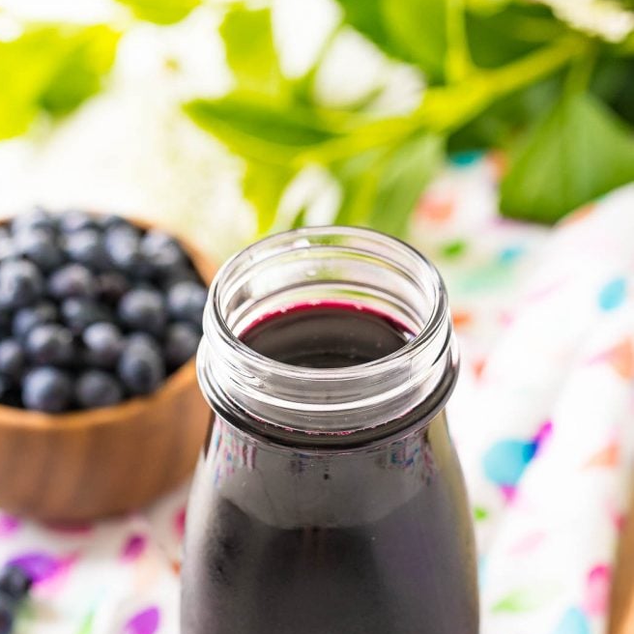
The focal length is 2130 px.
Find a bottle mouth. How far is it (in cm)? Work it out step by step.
Pixel: (335, 284)
Edges: (203, 340), (452, 333)
Apparent span = √((452 − 203)² + (340 − 333)²) = 249 px
True span ≈ 5.5 cm
Depth = focal length × true span / apparent span = 2130 × 5.5 / 249 = 47.0 cm
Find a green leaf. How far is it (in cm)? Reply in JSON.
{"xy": [31, 73], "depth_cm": 76.2}
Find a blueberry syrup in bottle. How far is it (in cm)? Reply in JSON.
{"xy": [330, 559], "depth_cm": 47.3}
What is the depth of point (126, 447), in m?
0.627
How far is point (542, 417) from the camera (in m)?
0.664
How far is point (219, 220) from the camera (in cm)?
73.5
